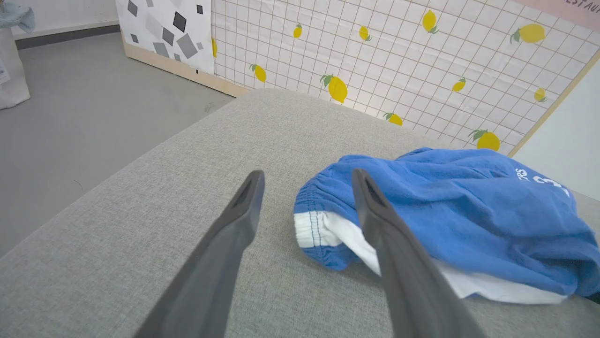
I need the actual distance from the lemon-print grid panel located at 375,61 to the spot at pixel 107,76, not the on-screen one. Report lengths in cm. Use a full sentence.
The actual distance between the lemon-print grid panel located at 375,61 and the spot at pixel 107,76 is close to 118.0 cm.
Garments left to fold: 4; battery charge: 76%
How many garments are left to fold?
There are 4 garments left to fold.
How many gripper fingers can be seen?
Two fingers
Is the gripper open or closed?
The gripper is open.
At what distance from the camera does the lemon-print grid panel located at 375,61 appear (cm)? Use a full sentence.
The range from the camera to the lemon-print grid panel located at 375,61 is 80.0 cm.
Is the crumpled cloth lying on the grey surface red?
No, it isn't red.
